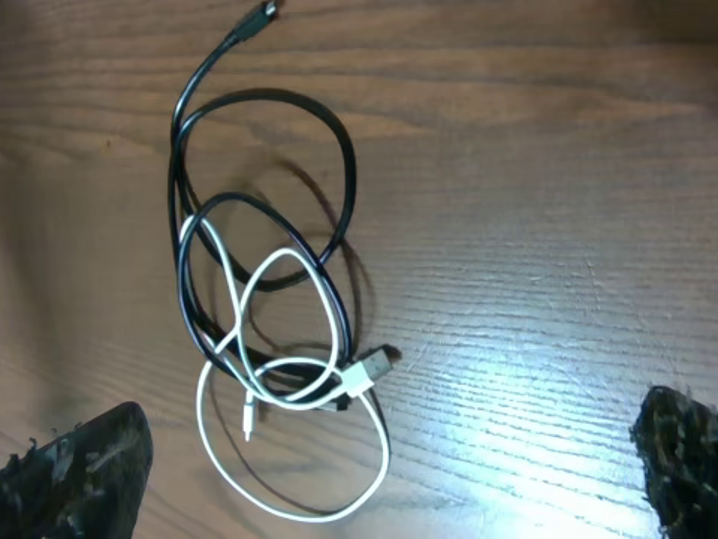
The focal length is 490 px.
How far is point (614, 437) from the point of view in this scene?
199 millimetres

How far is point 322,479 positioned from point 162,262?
0.559ft

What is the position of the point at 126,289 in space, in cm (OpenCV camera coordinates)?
(-16.2, 1.4, 34.5)

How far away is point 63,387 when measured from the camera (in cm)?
40.6

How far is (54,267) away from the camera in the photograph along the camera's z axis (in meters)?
0.39

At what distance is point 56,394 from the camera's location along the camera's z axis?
0.41 meters

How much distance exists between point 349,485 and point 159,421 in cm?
15.7

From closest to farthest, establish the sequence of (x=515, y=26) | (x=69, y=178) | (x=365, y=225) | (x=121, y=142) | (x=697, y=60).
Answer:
(x=697, y=60), (x=515, y=26), (x=365, y=225), (x=121, y=142), (x=69, y=178)

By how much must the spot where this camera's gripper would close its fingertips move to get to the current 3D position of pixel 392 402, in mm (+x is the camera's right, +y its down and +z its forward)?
(14, 34, 156)

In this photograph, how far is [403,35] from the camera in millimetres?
218

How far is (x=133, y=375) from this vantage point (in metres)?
0.36

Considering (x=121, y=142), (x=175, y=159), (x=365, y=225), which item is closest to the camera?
(x=365, y=225)

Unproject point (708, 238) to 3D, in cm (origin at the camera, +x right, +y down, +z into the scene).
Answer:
(12.9, -1.1, 17.2)

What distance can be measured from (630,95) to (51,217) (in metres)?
0.39

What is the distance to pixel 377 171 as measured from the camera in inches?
9.25

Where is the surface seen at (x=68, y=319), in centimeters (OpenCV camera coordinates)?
(-22.7, 3.9, 38.8)

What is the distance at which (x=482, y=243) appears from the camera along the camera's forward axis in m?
0.21

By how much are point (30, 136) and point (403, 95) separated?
0.31 metres

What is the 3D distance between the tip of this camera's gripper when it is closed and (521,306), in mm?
135

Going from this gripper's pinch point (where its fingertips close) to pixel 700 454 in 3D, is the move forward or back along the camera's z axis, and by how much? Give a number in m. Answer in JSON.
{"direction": "back", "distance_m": 0.020}

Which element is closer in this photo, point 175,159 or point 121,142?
point 175,159

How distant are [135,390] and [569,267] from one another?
1.016ft

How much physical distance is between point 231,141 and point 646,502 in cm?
26.9

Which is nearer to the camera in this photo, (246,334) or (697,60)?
(697,60)

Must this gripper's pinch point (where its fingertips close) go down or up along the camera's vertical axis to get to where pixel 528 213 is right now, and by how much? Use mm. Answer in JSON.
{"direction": "up", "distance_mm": 58}

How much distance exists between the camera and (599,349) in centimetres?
19.7

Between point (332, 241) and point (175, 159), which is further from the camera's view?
point (175, 159)
